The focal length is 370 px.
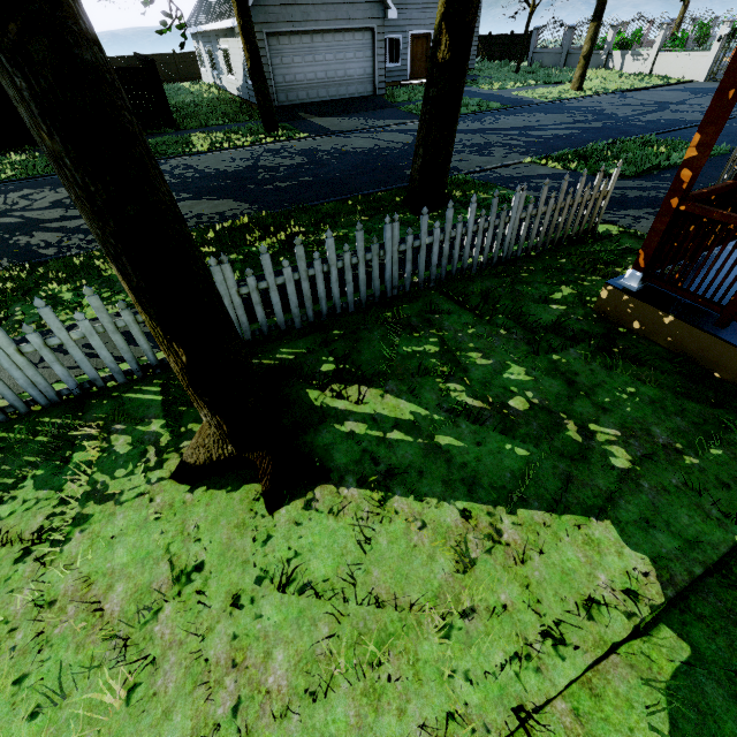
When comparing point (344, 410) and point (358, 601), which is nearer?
point (358, 601)

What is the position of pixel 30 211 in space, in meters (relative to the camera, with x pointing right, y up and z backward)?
(-8.03, 3.74, -8.76)

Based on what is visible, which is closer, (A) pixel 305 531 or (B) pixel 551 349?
(A) pixel 305 531

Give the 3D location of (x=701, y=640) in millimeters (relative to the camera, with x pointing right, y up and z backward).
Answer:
(1898, -1550, -2098)

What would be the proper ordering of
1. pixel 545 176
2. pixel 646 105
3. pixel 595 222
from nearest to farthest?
pixel 595 222 → pixel 545 176 → pixel 646 105

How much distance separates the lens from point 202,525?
2.70 meters

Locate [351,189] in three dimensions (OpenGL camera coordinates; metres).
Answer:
(-0.41, 4.41, -9.08)

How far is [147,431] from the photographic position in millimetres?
3434

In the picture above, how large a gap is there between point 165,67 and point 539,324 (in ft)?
127

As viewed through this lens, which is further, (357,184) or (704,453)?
(357,184)

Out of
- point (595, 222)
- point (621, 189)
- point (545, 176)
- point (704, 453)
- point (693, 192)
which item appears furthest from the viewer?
point (545, 176)

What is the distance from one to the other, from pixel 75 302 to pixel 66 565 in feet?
13.9

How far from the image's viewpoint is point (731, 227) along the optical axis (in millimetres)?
4426

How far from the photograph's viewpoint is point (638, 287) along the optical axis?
160 inches

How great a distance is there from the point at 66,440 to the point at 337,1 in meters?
20.0

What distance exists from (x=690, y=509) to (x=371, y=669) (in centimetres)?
243

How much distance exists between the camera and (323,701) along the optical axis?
6.39 feet

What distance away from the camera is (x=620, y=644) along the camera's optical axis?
2100 mm

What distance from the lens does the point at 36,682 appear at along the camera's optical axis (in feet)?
6.68

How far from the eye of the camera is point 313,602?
229 centimetres

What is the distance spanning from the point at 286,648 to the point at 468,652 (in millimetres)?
1037

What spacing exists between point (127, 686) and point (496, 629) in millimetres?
2094

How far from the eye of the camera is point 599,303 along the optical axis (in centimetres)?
441
